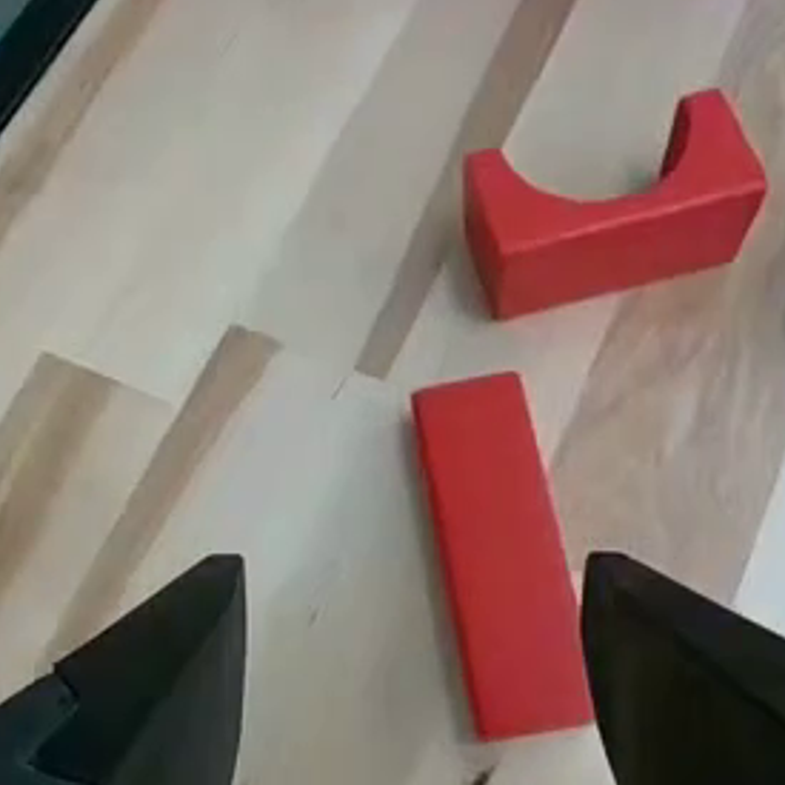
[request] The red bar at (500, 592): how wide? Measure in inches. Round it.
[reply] 1 in
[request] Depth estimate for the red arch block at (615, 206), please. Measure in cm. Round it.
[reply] 20 cm
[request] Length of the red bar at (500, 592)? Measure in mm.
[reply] 75 mm
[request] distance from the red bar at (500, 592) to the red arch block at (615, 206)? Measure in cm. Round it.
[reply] 9 cm
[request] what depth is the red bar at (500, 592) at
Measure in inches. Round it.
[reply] 7 in
